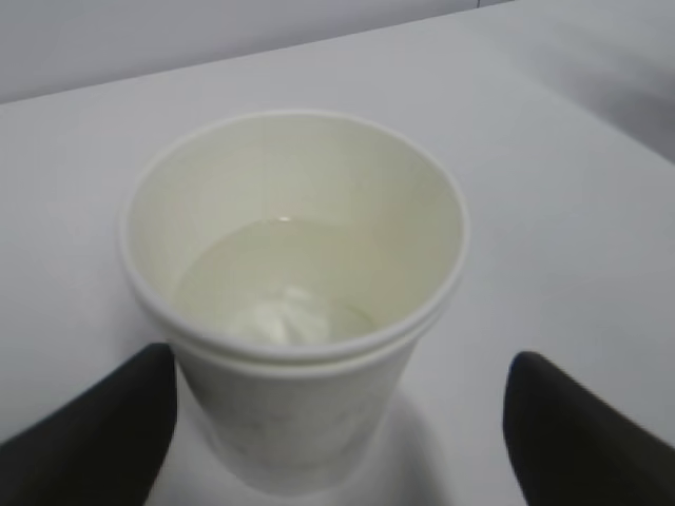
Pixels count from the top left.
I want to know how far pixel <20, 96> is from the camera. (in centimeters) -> Approx. 29.0 cm.
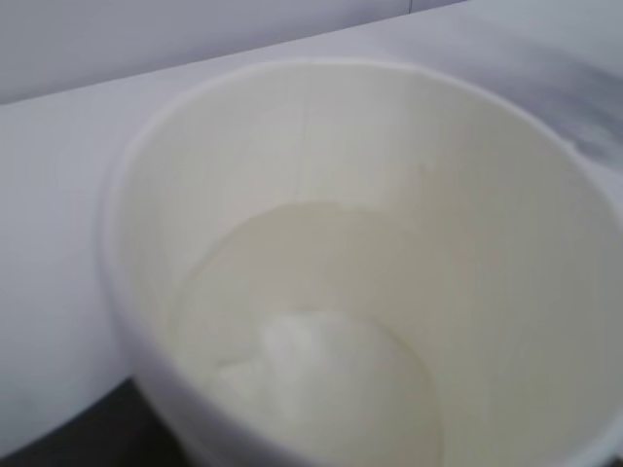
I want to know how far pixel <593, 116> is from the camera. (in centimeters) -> Approx. 31.4 cm.
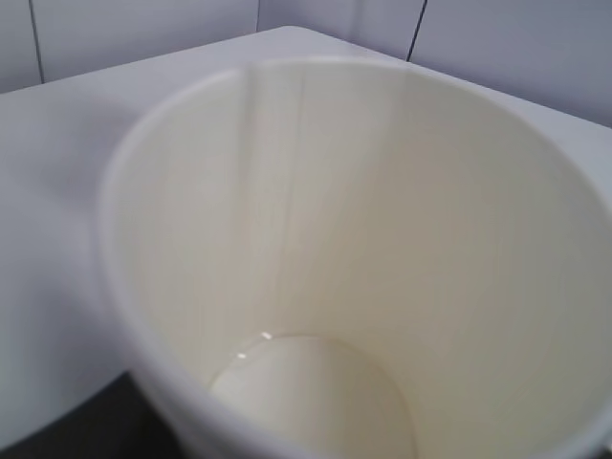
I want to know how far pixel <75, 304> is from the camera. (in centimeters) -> Approx. 20.1 cm.
